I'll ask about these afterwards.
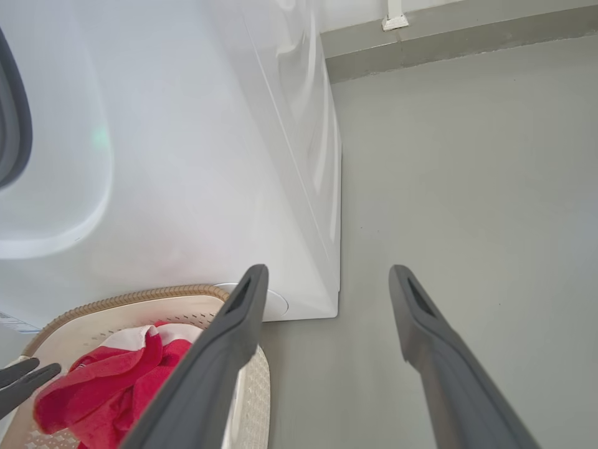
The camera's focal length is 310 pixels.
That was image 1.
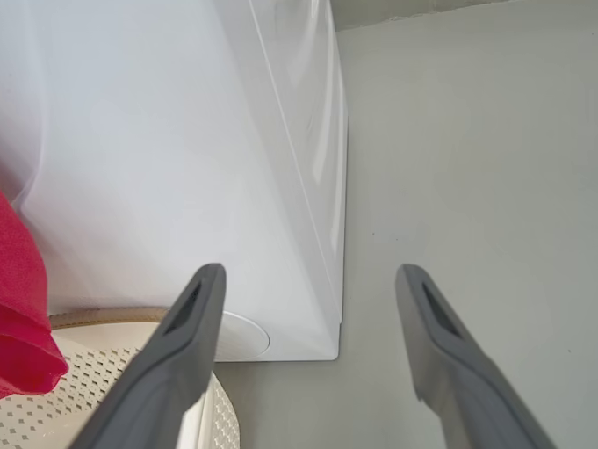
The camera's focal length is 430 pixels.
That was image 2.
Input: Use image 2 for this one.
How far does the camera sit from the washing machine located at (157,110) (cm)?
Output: Depth: 21.8 cm.
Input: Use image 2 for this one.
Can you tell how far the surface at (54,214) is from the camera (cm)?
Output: The camera is 28.3 cm from the surface at (54,214).
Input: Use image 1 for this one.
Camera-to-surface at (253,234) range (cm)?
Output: Estimated at 29.1 cm.
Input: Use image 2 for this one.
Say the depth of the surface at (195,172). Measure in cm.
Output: About 24.6 cm.
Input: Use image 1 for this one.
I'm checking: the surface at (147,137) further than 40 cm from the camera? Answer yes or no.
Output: no
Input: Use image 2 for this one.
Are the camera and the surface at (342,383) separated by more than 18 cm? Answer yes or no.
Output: yes
